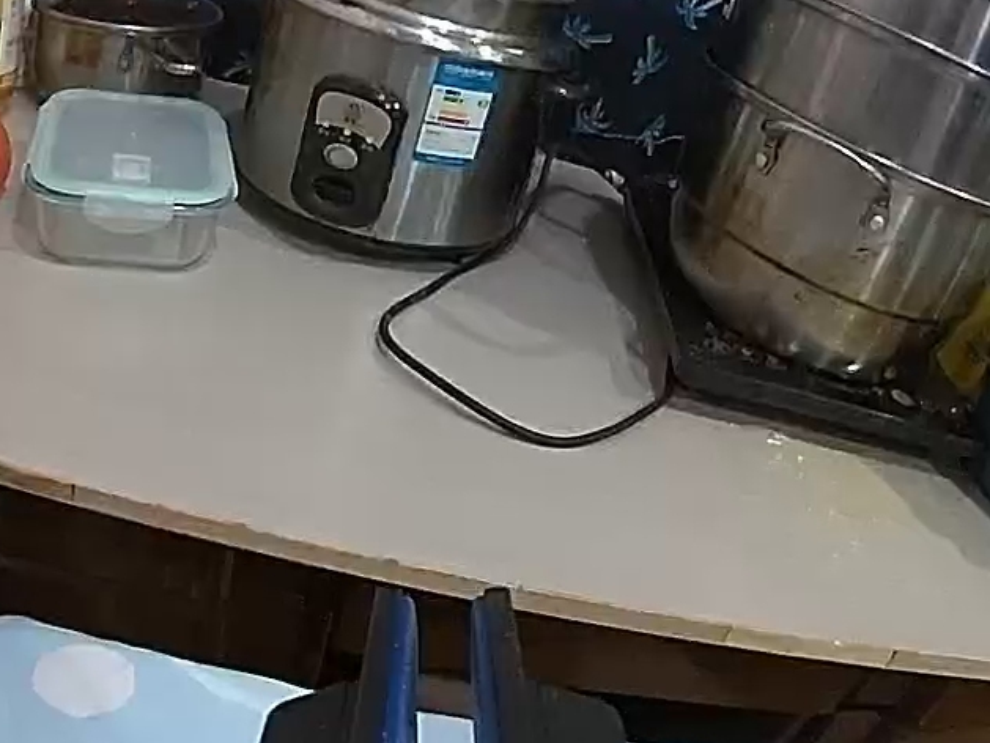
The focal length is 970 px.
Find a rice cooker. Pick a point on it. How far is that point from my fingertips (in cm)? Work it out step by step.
Where the fingertips would meet: pixel (441, 615), depth ≈ 13.1 cm
Rice cooker: pixel (406, 96), depth ≈ 66.8 cm
Forward = object depth - fingertip depth = 66.8 - 13.1 = 53.7 cm
Right of the fingertips ≈ -2.5 cm
Down from the fingertips ≈ -22.3 cm
Distance = √(forward² + right² + down²) = √(53.7² + (-2.5)² + (-22.3)²) = 58.2 cm
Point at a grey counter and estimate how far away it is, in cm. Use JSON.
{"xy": [284, 427], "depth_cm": 55.6}
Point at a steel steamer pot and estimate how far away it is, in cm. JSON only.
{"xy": [882, 144], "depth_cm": 59.3}
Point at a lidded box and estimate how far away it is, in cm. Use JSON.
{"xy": [123, 155], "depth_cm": 65.0}
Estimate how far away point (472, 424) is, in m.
0.61
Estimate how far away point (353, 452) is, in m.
0.55
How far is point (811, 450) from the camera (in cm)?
69.1
